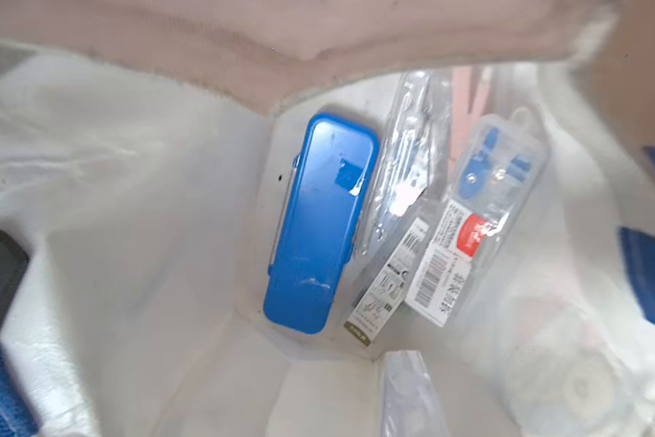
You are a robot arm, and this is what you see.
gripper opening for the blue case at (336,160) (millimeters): 50
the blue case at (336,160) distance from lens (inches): 13
